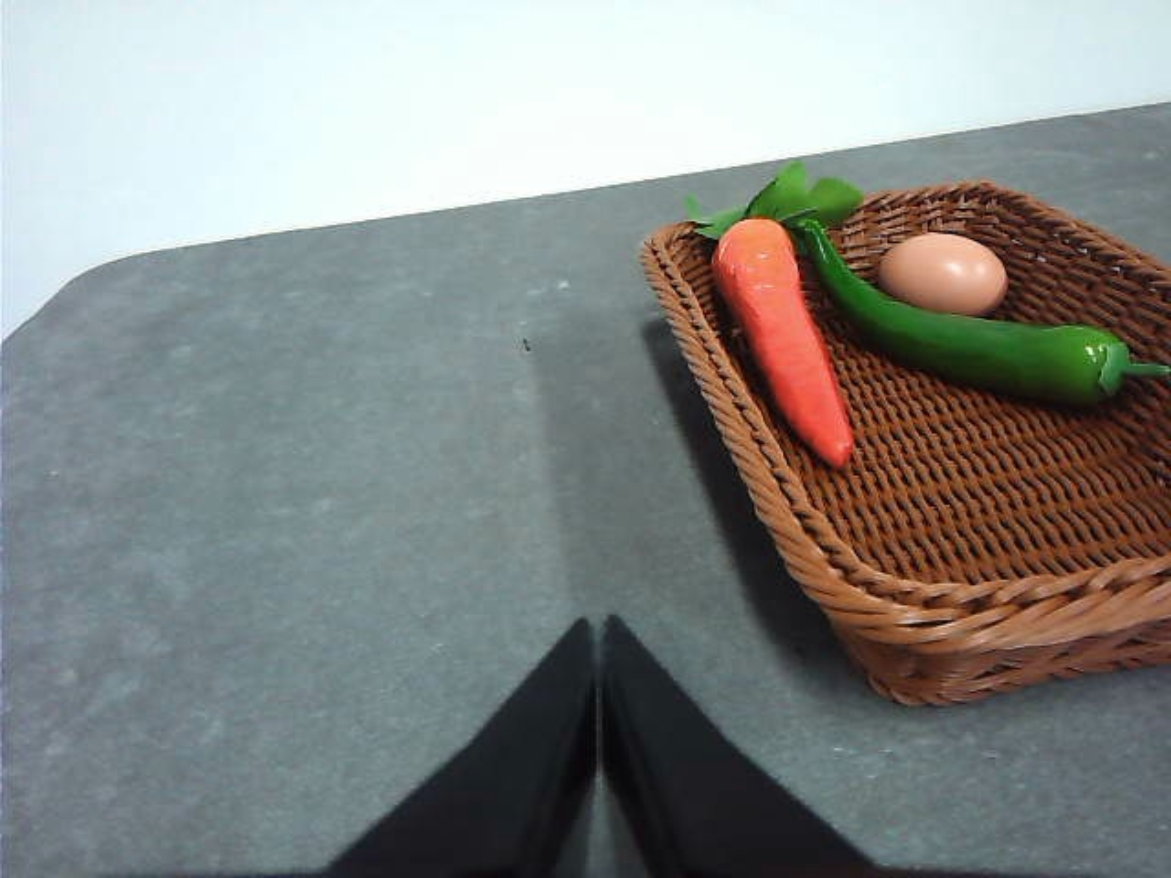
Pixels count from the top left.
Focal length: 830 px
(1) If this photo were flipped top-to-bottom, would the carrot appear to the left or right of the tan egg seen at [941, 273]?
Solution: left
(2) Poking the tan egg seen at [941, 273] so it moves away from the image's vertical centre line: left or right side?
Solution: left
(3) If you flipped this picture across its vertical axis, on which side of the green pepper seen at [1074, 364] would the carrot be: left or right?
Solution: right
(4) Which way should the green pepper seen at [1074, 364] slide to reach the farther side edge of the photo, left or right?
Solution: left
